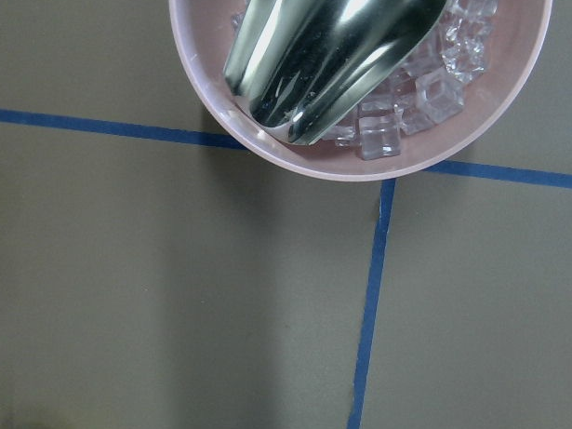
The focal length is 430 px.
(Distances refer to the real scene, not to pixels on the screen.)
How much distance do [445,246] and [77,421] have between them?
0.337 meters

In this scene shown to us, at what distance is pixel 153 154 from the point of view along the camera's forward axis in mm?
340

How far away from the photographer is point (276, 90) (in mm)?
264

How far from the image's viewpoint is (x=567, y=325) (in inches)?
12.90

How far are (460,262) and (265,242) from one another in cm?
15.2

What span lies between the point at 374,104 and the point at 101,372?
30.3cm

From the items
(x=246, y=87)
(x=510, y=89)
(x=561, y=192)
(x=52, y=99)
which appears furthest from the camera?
(x=52, y=99)

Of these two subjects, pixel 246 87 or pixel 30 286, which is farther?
pixel 30 286

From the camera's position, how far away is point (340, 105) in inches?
9.98

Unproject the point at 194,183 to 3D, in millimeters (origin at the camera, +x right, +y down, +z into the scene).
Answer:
(-72, -24, 339)

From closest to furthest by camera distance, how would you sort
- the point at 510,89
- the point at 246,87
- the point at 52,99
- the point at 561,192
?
the point at 510,89 < the point at 246,87 < the point at 561,192 < the point at 52,99

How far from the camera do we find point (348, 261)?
33.6 centimetres

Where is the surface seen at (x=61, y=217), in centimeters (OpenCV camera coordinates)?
(-18.1, 0.2, 35.0)

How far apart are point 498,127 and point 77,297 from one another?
1.170 ft

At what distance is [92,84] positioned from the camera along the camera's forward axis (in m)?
0.338

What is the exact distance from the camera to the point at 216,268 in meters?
0.344

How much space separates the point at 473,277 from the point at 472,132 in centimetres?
14.5

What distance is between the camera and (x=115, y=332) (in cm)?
35.5

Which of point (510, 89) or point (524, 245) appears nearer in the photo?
point (510, 89)

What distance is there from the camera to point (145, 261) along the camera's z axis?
0.348 metres

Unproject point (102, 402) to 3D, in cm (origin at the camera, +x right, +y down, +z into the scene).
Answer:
(-15.4, 15.8, 36.2)

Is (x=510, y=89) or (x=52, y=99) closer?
(x=510, y=89)

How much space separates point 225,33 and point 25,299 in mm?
269
